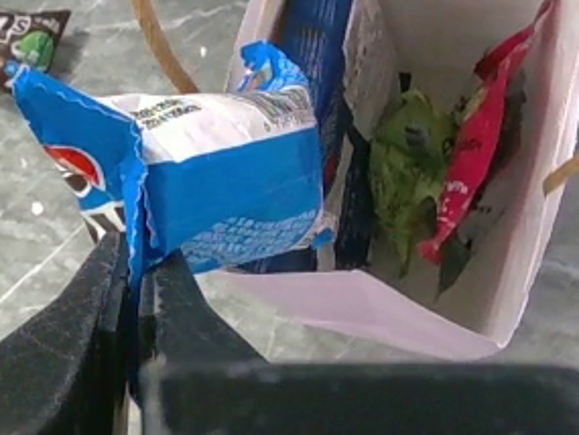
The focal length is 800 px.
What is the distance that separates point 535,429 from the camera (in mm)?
36

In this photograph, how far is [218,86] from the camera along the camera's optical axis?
0.448m

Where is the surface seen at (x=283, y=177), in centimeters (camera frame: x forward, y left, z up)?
(14.9, 0.1, 0.7)

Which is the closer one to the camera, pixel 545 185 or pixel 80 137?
pixel 80 137

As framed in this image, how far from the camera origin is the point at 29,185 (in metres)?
0.450

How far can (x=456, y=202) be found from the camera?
0.943ft

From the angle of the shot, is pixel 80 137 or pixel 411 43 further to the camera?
pixel 411 43

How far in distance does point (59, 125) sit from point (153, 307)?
3.9 cm

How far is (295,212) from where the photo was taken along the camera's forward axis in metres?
0.153

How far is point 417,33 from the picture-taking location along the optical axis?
1.189 ft

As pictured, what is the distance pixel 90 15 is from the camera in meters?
0.465

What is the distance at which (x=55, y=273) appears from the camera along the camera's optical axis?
1.439 feet

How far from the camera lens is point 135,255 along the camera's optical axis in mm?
127

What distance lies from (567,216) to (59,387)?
0.374 m

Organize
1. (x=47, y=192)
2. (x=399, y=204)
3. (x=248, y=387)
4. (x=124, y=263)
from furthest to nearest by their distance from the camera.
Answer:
(x=47, y=192), (x=399, y=204), (x=124, y=263), (x=248, y=387)

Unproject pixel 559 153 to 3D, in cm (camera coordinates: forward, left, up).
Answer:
(22.7, -7.2, 1.8)

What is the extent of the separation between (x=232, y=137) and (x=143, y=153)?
1.8cm

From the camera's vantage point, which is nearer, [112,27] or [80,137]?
[80,137]

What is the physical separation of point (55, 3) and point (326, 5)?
0.269m

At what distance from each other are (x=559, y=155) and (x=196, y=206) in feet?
0.420

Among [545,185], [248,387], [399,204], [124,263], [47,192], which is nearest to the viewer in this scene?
[248,387]

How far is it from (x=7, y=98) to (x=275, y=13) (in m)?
0.271

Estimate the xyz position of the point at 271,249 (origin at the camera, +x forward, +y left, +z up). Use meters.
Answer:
(0.154, 0.004, -0.006)
